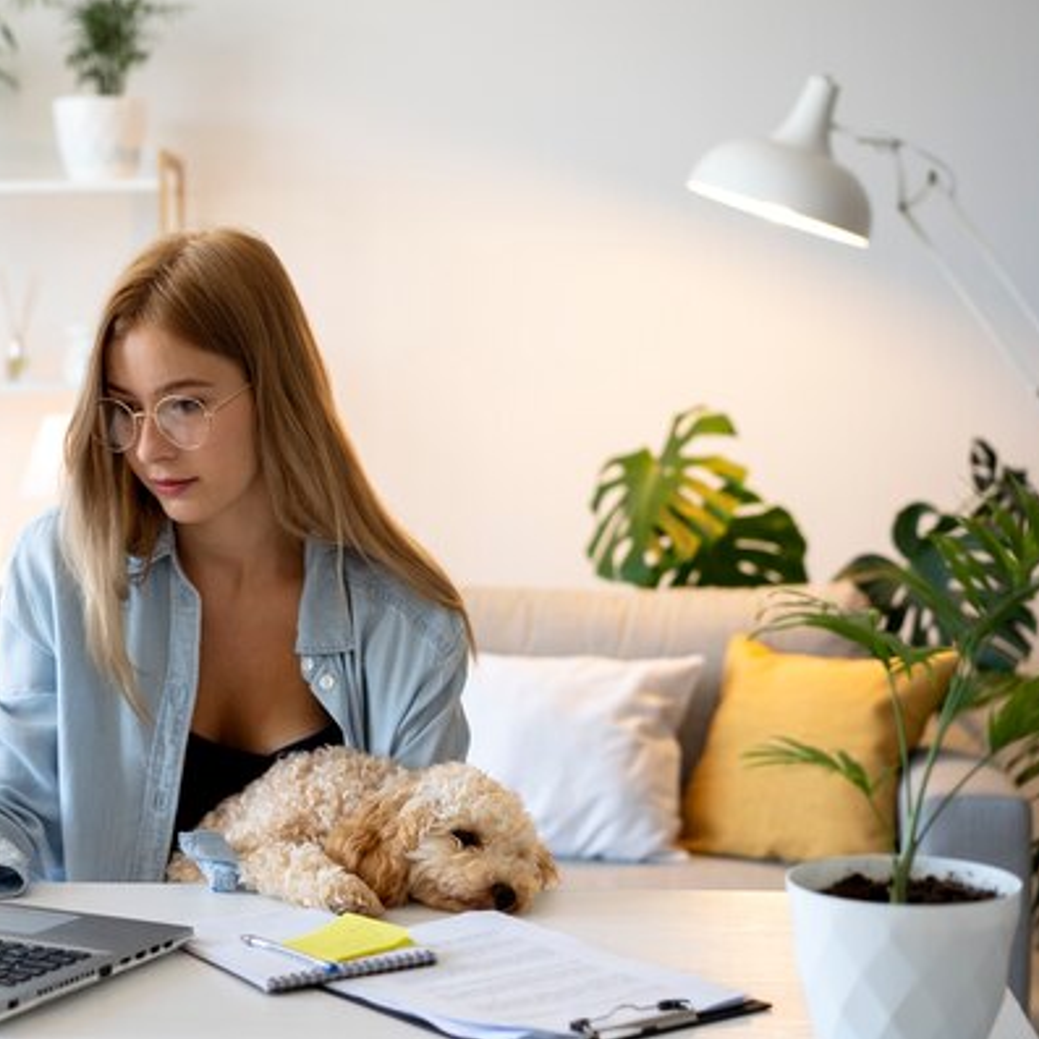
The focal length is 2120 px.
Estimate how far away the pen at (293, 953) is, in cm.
162.0
